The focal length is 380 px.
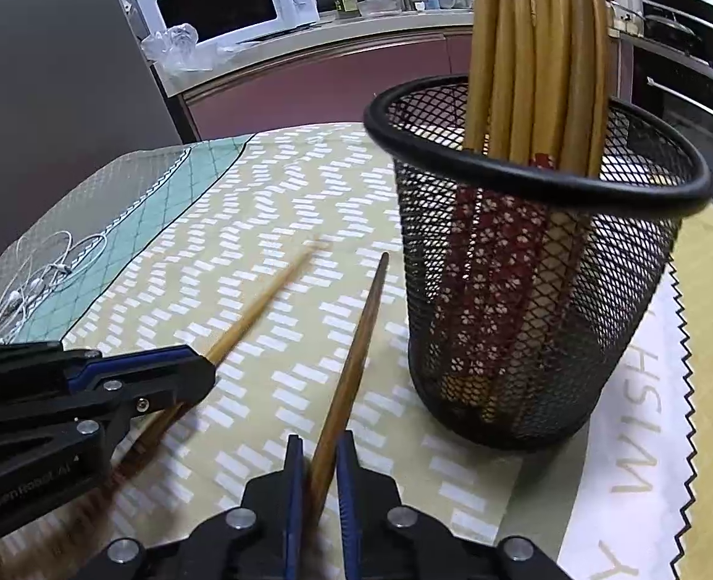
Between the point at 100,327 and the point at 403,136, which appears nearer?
the point at 403,136

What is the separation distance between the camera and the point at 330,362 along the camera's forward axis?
15.7 cm

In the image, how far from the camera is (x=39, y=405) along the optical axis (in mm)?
83

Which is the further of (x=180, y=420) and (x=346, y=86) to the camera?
(x=346, y=86)

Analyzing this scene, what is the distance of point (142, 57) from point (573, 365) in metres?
0.711

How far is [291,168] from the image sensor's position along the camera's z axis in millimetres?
288

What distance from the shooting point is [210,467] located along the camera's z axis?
127 mm

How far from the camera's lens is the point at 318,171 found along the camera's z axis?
0.282m

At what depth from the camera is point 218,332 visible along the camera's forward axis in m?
0.181

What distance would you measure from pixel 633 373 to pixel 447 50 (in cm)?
107.2

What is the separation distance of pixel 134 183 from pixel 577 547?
48.3 cm

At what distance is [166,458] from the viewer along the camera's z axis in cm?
13.2

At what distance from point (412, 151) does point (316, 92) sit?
0.848m

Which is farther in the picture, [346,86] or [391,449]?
[346,86]

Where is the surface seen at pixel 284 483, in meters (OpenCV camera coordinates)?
(-0.018, 0.050, 0.088)

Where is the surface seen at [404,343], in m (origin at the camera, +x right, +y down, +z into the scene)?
(0.020, 0.022, 0.158)

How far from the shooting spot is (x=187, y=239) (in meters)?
0.254
